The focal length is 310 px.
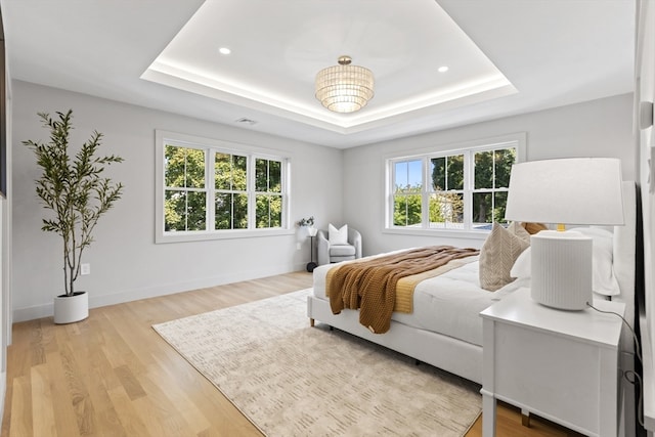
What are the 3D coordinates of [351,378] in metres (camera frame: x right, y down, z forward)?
(0.16, 1.09, 2.12)

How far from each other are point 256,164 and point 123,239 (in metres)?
2.31

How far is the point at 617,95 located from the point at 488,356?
4024mm

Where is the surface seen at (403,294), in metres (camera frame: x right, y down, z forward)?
(0.56, 0.56, 2.29)

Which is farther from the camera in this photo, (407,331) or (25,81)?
(25,81)

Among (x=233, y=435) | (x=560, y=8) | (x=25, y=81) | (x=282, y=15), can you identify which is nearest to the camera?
(x=233, y=435)

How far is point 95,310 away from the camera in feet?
11.6

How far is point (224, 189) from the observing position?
4922 millimetres

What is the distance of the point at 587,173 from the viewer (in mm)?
1148

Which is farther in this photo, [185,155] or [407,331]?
[185,155]

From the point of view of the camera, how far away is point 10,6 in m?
2.06

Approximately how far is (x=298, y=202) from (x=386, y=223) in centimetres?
172

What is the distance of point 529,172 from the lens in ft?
4.17

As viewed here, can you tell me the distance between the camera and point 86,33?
240 centimetres

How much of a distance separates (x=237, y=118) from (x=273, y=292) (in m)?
2.51

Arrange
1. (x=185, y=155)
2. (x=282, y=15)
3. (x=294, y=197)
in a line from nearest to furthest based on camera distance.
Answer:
(x=282, y=15), (x=185, y=155), (x=294, y=197)

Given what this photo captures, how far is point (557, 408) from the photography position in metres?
1.12

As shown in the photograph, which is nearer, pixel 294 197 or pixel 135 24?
pixel 135 24

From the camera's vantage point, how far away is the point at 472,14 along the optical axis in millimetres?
2168

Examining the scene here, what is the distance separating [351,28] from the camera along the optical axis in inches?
104

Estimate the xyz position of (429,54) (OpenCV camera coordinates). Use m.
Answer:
(1.02, -1.65, 3.12)

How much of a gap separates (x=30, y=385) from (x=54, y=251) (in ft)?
6.05

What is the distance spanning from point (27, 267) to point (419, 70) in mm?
4685
